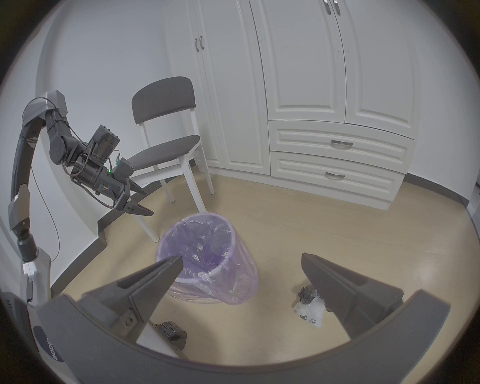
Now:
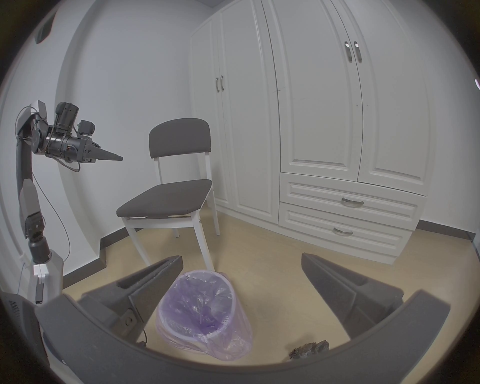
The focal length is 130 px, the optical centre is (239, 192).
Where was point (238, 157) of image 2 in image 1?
[225, 112]
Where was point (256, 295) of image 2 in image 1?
[256, 241]
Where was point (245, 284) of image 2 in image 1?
[244, 232]
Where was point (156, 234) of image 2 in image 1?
[151, 204]
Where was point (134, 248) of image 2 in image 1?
[132, 222]
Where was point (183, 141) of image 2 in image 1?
[166, 100]
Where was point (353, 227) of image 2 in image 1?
[344, 170]
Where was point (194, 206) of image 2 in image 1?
[184, 149]
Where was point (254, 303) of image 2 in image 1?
[255, 248]
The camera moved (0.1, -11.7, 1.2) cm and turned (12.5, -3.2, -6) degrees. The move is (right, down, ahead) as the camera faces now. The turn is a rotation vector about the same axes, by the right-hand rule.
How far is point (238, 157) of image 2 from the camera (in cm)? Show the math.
Same point in image 1: (225, 112)
Lens distortion: too large to triangulate
Depth by eye ~ 86.8 cm
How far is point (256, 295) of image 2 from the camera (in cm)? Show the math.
Same point in image 1: (256, 241)
Lens distortion: too large to triangulate
Depth by eye ~ 49.3 cm
